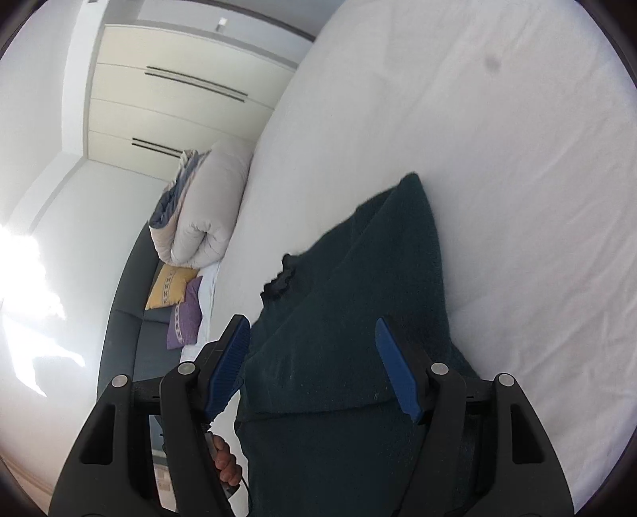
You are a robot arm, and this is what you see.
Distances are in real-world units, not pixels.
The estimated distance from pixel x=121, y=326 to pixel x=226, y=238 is 3.8 ft.
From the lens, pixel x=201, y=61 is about 5.1 ft away.
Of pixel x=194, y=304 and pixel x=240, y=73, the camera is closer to pixel x=194, y=304.
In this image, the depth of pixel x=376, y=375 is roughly 0.6 ft.
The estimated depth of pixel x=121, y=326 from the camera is 4.5 ft.
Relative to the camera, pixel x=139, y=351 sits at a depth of 4.4 ft.
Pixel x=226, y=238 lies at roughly 4.0 ft from the camera.
